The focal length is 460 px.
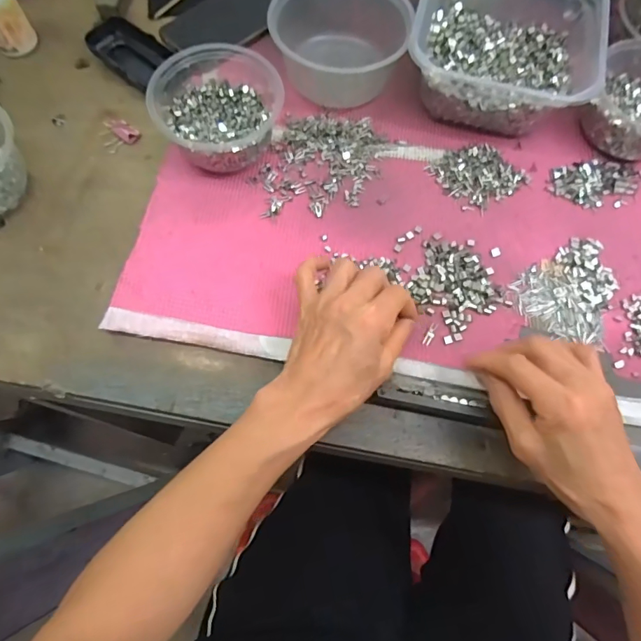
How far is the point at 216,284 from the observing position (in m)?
0.40

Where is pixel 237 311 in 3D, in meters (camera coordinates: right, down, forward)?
(-0.071, -0.008, 0.390)

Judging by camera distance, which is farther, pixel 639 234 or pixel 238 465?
pixel 639 234

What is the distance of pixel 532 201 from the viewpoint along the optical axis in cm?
43.9

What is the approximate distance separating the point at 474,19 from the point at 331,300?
376 millimetres

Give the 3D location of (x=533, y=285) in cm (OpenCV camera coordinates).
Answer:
(19.0, -3.1, 40.7)

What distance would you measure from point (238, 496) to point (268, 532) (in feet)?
0.84

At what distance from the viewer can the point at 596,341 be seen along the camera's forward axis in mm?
389

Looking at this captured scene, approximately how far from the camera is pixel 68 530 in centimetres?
55.4

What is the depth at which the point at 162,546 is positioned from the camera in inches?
11.17

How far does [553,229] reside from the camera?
42.8 cm

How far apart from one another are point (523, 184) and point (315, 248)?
216 millimetres

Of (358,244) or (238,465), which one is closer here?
(238,465)

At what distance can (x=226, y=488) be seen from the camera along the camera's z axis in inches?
11.67

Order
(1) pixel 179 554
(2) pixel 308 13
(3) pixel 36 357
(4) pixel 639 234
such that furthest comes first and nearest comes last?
(2) pixel 308 13
(4) pixel 639 234
(3) pixel 36 357
(1) pixel 179 554

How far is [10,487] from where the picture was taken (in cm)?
98.7

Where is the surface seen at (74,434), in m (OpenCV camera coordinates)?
(-0.536, 0.249, 0.993)

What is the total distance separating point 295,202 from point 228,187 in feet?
0.22

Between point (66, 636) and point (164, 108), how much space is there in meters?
0.40

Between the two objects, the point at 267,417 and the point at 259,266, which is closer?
the point at 267,417

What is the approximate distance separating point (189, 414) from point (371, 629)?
29.2 centimetres

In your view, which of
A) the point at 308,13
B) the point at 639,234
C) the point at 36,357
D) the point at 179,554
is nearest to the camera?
the point at 179,554

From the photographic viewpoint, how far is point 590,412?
10.73 inches
